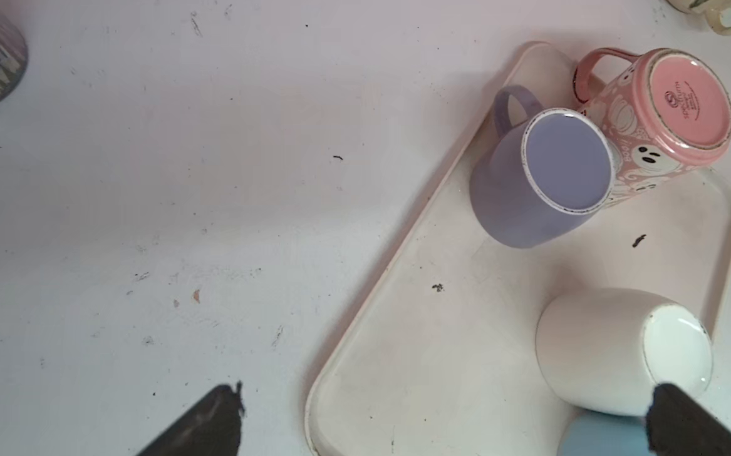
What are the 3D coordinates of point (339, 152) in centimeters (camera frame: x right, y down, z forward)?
(-1.8, -5.8, 34.4)

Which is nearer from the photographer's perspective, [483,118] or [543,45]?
[483,118]

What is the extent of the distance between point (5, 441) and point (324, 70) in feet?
0.95

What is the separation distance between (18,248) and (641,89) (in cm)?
41.3

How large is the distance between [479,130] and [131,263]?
27.4cm

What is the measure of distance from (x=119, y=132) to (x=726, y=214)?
53.8cm

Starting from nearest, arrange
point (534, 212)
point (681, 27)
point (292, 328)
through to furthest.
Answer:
point (534, 212), point (292, 328), point (681, 27)

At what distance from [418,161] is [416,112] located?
4.3 cm

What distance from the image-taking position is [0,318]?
0.30 metres

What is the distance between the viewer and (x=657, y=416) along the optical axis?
86mm

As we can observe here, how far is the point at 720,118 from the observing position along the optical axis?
251 millimetres

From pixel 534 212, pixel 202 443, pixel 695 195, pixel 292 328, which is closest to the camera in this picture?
pixel 202 443

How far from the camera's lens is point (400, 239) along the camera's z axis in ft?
1.09

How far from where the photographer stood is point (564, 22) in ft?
1.30

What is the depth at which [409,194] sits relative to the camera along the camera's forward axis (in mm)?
342

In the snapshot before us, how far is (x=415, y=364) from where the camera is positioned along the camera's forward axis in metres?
0.31

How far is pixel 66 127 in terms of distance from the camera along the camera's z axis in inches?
12.94

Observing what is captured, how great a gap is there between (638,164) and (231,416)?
0.29 m

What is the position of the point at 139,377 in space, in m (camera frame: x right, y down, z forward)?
(-0.132, 0.083, 0.302)

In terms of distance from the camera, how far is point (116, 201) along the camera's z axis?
12.68 inches

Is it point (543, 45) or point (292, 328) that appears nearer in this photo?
point (292, 328)

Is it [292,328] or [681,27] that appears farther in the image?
[681,27]

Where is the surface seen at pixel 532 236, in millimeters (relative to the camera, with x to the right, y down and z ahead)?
(127, 6, 301)
